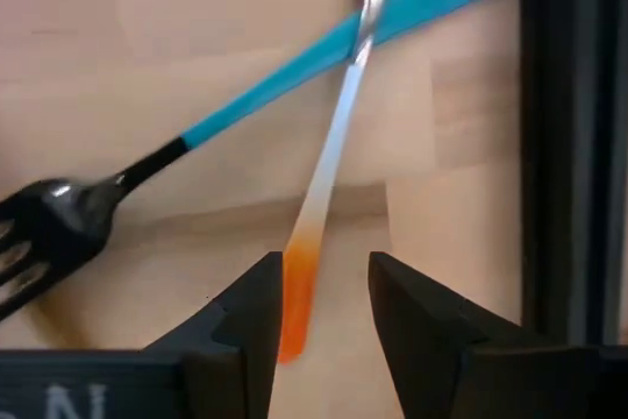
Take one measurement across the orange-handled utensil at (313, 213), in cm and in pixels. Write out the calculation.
Real size ≈ 10.1 cm
Endpoints: (280, 362), (347, 68)
Size in the image = √((347 - 280)² + (362 - 68)²) = 302 px
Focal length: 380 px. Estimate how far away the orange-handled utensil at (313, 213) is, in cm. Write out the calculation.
Depth = focal length · real size / size in the image = 380 · 10.1 / 302 = 12.7 cm
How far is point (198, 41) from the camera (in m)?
0.111
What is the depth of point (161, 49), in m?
0.110
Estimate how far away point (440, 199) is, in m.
0.130
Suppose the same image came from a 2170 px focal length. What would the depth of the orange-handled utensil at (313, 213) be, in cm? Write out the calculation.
Depth = focal length · real size / size in the image = 2170 · 10.1 / 302 = 72.6 cm
